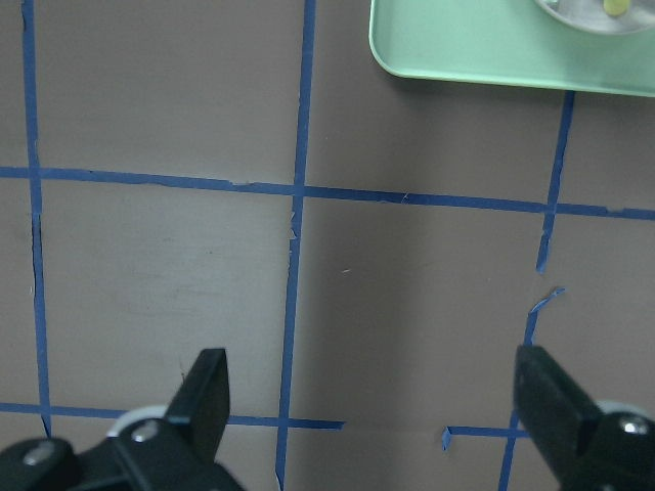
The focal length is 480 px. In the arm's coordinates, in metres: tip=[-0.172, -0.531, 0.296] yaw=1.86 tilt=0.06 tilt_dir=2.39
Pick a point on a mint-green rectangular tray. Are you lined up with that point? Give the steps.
Mint-green rectangular tray: at (485, 41)
Spot straight below the gripper: (338, 230)
Gap right in the image ≈ 0.132 m
Gap up in the image ≈ 0.167 m
Image right, in the arm's axes = (cos(yaw), sin(yaw)) = (cos(1.86), sin(1.86)) = (-0.285, 0.958)
Image up, in the arm's axes = (-sin(yaw), cos(yaw)) = (-0.958, -0.285)
Move = gap right · image right + gap up · image up = 0.132 · (-0.285, 0.958) + 0.167 · (-0.958, -0.285) = (-0.198, 0.079) m
New position = tip + move = (-0.172, -0.531) + (-0.198, 0.079) = (-0.370, -0.452) m
Length of the move = √((-0.198)² + 0.079²) = 0.213 m
Lined up (within 0.02 m)? 0.213 ≥ 0.02, so no
